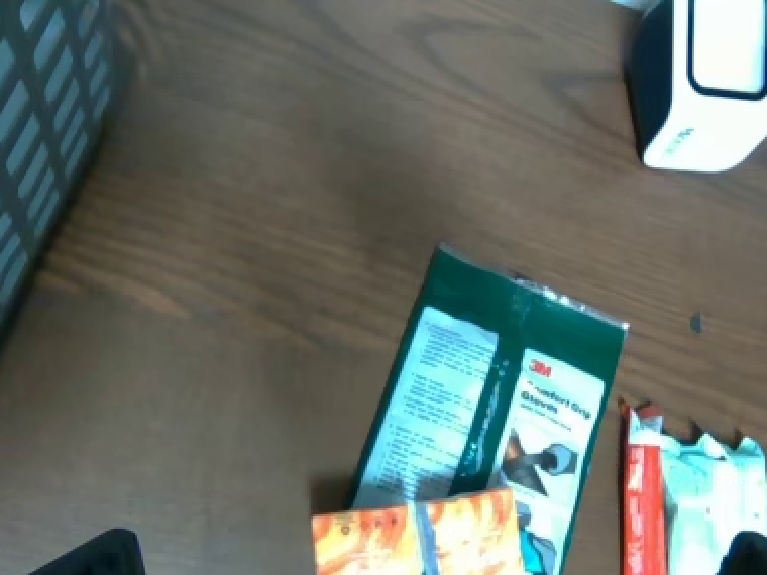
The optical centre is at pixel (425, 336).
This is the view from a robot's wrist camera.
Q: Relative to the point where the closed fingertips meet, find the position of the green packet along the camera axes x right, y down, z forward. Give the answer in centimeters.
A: [4.0, 1.1, 31.0]
